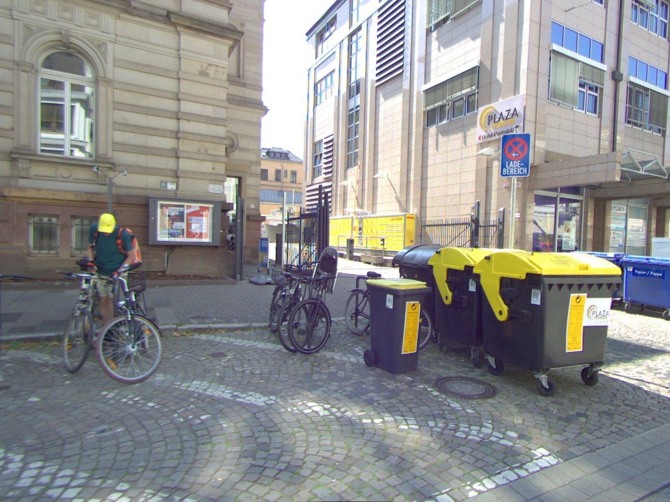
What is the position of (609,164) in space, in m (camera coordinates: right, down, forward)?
(8.89, -2.70, 13.05)

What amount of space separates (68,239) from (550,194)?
17685mm

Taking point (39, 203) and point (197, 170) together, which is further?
point (197, 170)

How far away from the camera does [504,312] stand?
4573mm

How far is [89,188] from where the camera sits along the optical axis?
33.7ft

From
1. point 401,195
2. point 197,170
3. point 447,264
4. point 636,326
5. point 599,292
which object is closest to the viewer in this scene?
point 599,292

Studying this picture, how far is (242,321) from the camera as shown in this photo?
6.93 meters

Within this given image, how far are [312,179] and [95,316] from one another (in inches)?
1077

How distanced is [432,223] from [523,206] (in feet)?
14.9

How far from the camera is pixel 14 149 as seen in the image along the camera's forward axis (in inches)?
373

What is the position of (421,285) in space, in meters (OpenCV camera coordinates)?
(1.06, 0.41, 4.98)

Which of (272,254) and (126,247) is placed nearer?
(126,247)

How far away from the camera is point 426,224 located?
19954 millimetres

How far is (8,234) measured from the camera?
9.65 m

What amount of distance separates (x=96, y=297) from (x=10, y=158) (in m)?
6.42

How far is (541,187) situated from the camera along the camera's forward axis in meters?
17.0

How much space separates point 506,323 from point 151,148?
9837 mm

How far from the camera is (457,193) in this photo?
59.2 ft

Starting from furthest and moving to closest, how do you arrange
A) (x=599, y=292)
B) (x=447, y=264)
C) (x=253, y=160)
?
(x=253, y=160), (x=447, y=264), (x=599, y=292)

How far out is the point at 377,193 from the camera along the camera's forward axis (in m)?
23.7

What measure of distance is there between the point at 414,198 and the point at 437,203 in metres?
1.66

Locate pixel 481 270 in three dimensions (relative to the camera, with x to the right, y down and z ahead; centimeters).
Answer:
(172, 22, 478)
